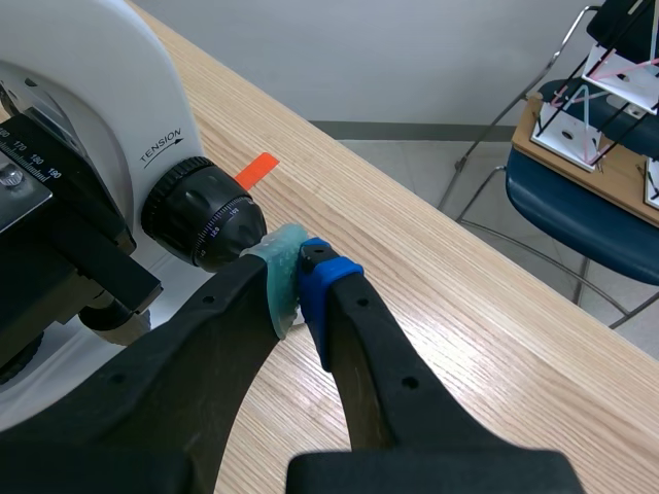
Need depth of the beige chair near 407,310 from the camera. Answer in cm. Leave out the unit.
no beige chair in this image

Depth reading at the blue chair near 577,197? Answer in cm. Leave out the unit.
92

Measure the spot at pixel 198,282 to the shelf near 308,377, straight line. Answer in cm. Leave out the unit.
no shelf in this image

